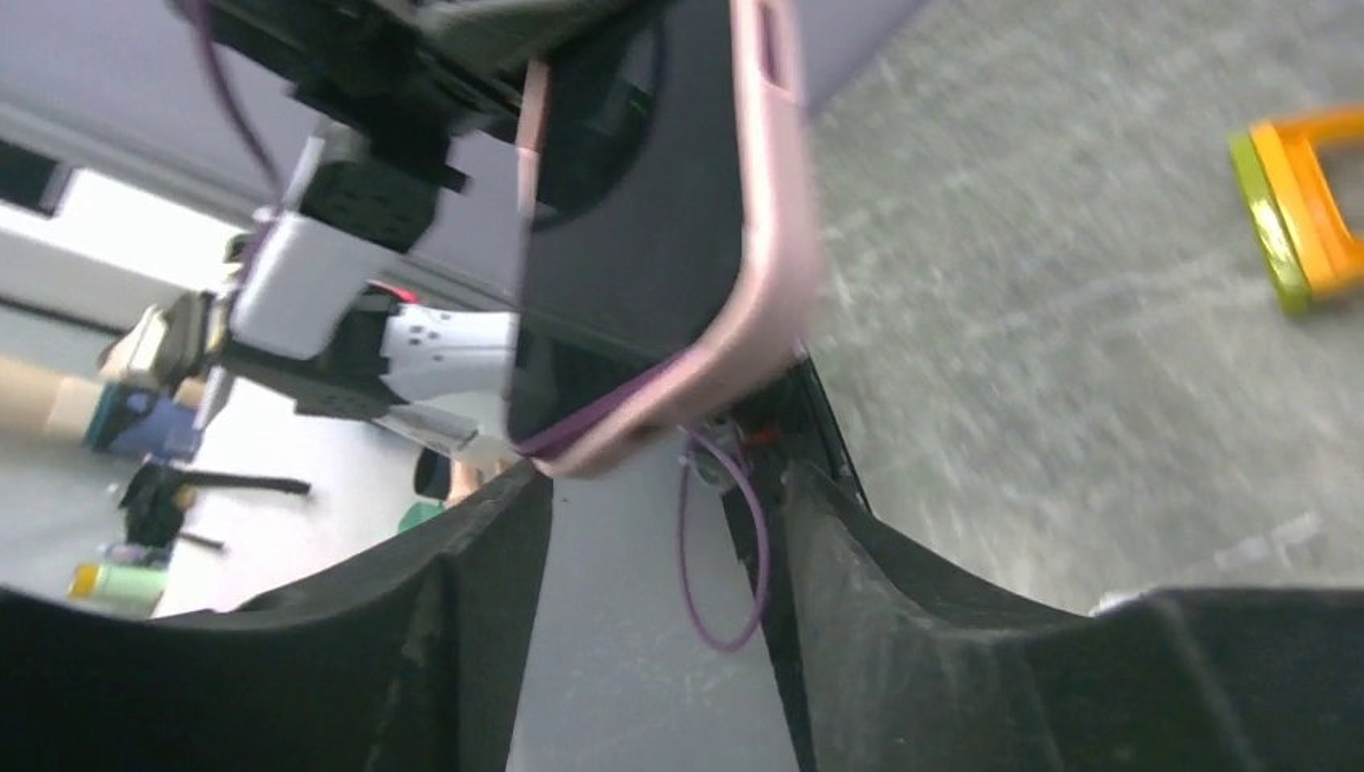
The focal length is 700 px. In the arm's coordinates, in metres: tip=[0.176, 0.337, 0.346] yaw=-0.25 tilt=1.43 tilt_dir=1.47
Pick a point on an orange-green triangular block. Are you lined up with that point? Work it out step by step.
Orange-green triangular block: at (1276, 245)
Spot straight below the gripper: (667, 470)
Error right in the picture ≈ 0.106 m
Error up in the picture ≈ 0.171 m
Picture right, in the arm's axes = (cos(yaw), sin(yaw)) = (cos(-0.25), sin(-0.25)) = (0.969, -0.247)
Picture up, in the arm's axes = (-sin(yaw), cos(yaw)) = (0.247, 0.969)
Move = error right × picture right + error up × picture up = 0.106 × (0.969, -0.247) + 0.171 × (0.247, 0.969) = (0.145, 0.140) m
Target = tip + move = (0.176, 0.337) + (0.145, 0.140) = (0.321, 0.477) m
Distance to move = √(0.145² + 0.140²) = 0.202 m
Lined up (within 0.02 m)? 0.202 ≥ 0.02, so no
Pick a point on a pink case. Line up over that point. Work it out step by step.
Pink case: at (740, 354)
Spot straight below the gripper: (667, 470)
Error right in the picture ≈ 0.055 m
Error up in the picture ≈ -0.009 m, ignoring height (the point only appears above the landing spot because of the viewpoint)
Picture right, in the arm's axes = (cos(yaw), sin(yaw)) = (cos(-0.25), sin(-0.25)) = (0.969, -0.247)
Picture up, in the arm's axes = (-sin(yaw), cos(yaw)) = (0.247, 0.969)
Move = error right × picture right + error up × picture up = 0.055 × (0.969, -0.247) + (-0.009) × (0.247, 0.969) = (0.051, -0.022) m
Target = tip + move = (0.176, 0.337) + (0.051, -0.022) = (0.227, 0.315) m
Distance to move = √(0.051² + (-0.022)²) = 0.056 m
Lined up already (within 0.02 m)? 0.056 ≥ 0.02, so no
